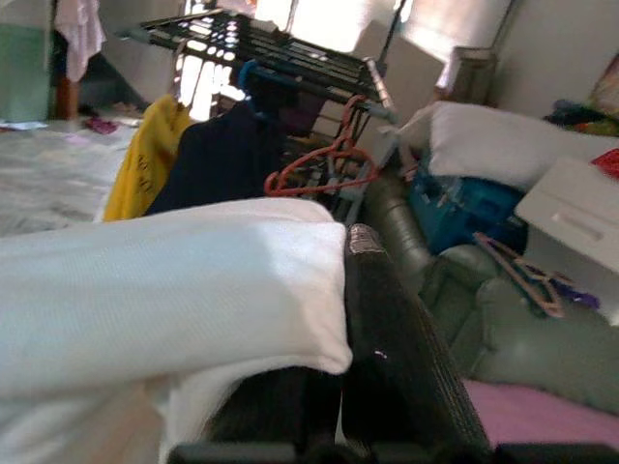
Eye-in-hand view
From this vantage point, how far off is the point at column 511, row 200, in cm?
99.8 cm.

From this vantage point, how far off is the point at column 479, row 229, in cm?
103.4 cm.

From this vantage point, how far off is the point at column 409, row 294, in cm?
7.0 cm.

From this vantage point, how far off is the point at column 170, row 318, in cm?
7.8 cm.

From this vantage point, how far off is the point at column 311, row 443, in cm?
6.5 cm.

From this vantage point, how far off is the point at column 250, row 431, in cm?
6.5 cm.

